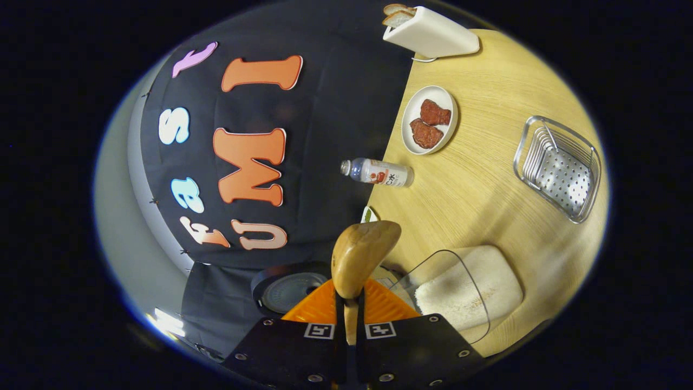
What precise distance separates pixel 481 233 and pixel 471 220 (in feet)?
0.118

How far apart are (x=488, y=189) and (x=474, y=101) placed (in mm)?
193

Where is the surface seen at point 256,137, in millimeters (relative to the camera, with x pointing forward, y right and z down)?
(536, -333, -250)

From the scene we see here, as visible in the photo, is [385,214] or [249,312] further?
[249,312]

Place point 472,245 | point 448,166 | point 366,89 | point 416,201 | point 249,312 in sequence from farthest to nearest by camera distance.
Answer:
1. point 249,312
2. point 366,89
3. point 416,201
4. point 448,166
5. point 472,245

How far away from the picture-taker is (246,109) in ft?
1.513

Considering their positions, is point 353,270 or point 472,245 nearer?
point 353,270

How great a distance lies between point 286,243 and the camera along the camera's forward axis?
86.4cm

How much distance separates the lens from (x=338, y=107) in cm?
51.8

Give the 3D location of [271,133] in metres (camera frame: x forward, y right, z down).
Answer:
(0.540, -0.273, -0.263)

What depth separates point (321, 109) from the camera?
515mm

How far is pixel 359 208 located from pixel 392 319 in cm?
73.9

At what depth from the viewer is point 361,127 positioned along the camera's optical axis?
0.574 metres

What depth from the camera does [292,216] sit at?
776 millimetres

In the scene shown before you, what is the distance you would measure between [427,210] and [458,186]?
0.113m

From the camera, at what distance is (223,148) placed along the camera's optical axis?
20.74 inches

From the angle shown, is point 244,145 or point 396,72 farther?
point 244,145

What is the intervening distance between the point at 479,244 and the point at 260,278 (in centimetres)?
42.6

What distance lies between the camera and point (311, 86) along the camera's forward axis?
0.456 m

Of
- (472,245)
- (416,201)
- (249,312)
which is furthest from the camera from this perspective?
(249,312)

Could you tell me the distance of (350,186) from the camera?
2.383 ft

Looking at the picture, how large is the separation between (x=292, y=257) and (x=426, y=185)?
2.804 feet

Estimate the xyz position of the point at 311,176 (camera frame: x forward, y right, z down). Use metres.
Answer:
(0.673, -0.143, -0.099)
